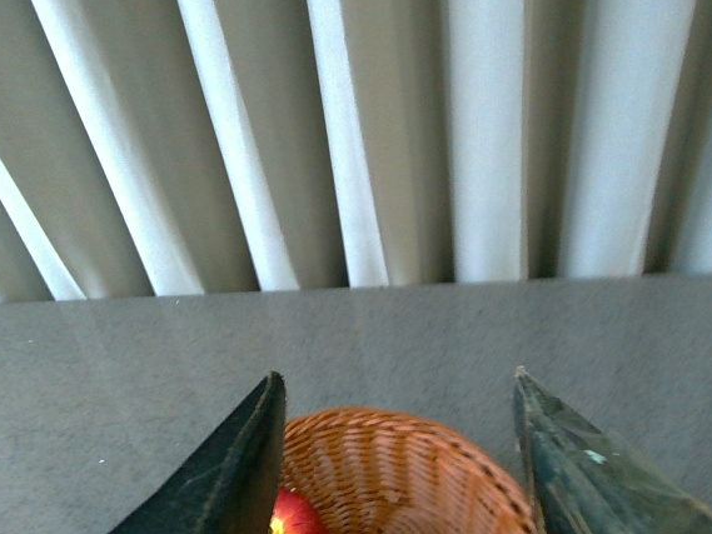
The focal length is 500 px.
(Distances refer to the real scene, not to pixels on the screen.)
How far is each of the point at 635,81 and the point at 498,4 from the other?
0.476 feet

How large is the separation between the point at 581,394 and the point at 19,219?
26.07 inches

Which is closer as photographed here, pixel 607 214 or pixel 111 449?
pixel 111 449

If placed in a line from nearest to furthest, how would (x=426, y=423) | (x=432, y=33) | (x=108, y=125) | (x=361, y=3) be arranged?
1. (x=426, y=423)
2. (x=361, y=3)
3. (x=432, y=33)
4. (x=108, y=125)

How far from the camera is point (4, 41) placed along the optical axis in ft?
1.634

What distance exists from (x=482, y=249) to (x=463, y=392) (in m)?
0.186

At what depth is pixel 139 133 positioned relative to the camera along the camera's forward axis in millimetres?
526

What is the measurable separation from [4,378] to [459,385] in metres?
0.519

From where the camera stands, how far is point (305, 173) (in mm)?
568

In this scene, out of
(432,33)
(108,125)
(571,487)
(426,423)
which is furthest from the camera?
(108,125)

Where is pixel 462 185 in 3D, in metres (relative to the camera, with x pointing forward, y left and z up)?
(0.543, -0.114, 0.087)

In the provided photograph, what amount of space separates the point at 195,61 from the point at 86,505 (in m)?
0.414

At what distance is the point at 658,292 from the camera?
562 millimetres

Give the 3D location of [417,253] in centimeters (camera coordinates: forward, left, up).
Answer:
(60.3, -7.3, 1.6)

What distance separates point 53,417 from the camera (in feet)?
1.642

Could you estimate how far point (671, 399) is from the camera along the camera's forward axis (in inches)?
16.86

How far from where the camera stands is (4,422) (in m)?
0.502

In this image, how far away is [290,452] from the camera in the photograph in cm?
35.0

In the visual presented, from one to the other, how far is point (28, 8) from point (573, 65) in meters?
0.538

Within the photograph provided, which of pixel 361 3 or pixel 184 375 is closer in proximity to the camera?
pixel 361 3

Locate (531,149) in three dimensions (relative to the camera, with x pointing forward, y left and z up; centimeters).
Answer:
(51.5, -17.8, 12.0)

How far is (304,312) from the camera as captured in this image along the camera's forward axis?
0.612 m

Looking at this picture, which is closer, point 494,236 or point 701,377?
point 701,377
